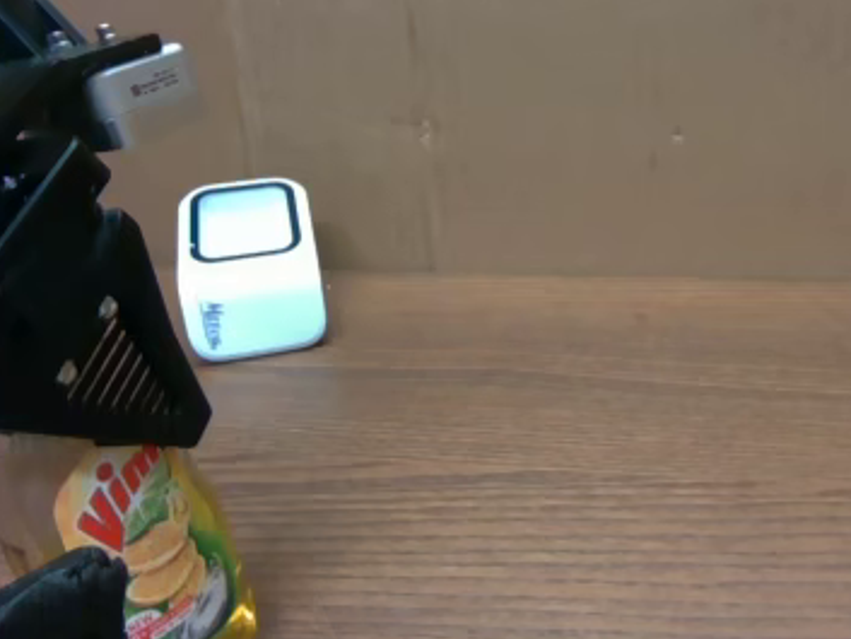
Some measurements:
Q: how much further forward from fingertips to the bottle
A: Roughly 11.4 cm ahead of the tips.
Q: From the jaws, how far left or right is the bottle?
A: Probably 12.4 cm left.
